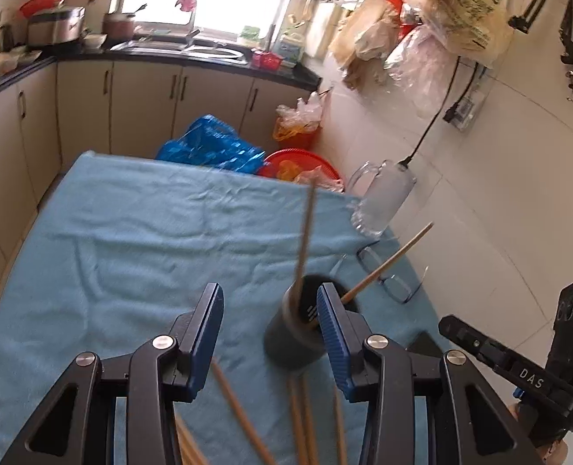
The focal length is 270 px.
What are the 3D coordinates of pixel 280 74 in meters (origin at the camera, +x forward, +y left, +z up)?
(1.234, 0.023, 0.821)

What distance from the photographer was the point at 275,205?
0.527m

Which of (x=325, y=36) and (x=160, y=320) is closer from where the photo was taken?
(x=160, y=320)

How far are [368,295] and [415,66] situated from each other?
0.584 meters

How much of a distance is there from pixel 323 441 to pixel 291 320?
0.530 ft

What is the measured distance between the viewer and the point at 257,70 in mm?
1169

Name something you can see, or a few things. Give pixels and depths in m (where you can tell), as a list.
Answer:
- glass mug (383, 199)
- dark cylindrical cup (291, 345): 0.264 m

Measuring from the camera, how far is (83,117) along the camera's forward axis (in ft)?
3.452

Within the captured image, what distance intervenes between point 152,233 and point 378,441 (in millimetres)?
394

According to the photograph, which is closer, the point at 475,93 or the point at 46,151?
the point at 475,93

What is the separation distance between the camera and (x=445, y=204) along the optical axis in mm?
600

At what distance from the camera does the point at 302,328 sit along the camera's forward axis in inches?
9.59

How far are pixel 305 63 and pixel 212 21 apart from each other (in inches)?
27.95

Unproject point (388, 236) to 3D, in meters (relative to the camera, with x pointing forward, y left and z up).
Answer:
(0.584, -0.232, -0.011)

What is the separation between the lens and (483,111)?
0.469m

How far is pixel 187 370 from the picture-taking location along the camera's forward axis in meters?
0.071

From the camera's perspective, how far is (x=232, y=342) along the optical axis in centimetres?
30.1
